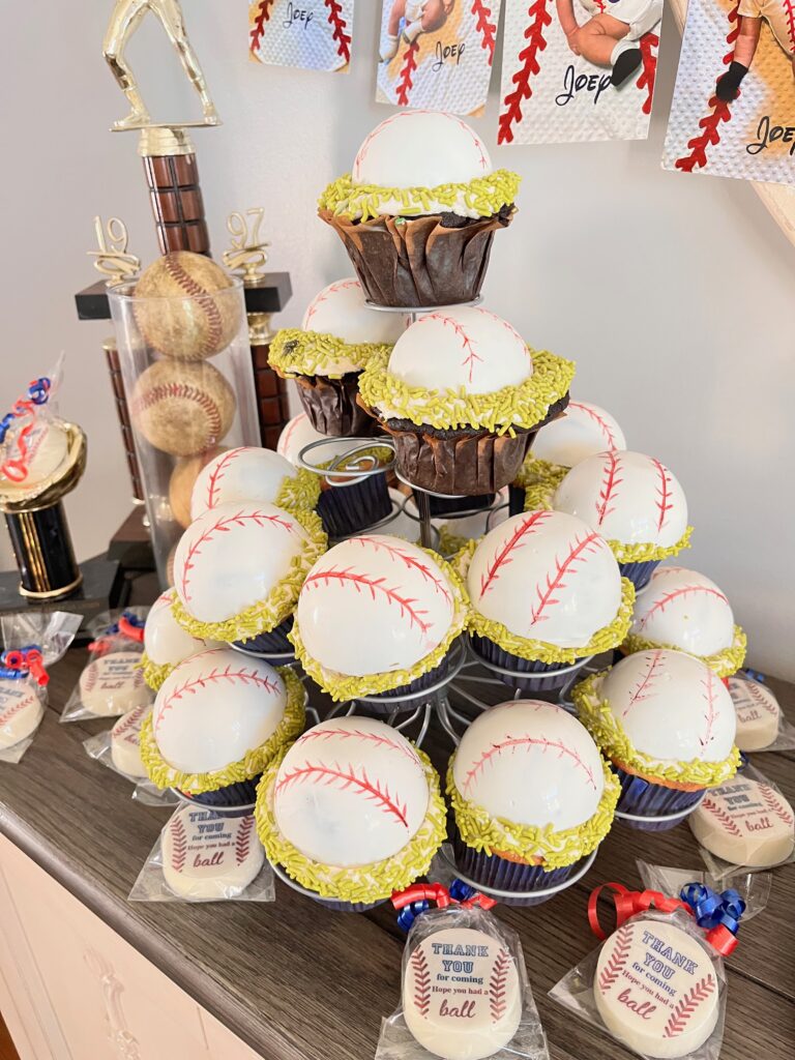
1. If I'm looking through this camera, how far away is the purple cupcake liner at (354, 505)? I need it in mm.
605mm
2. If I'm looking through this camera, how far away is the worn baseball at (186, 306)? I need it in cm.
69.6cm
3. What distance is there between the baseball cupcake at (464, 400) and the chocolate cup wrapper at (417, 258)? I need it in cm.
6.7cm
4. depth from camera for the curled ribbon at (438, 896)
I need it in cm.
50.7cm
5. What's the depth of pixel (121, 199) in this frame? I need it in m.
0.974m
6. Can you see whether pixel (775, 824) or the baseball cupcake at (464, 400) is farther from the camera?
pixel (775, 824)
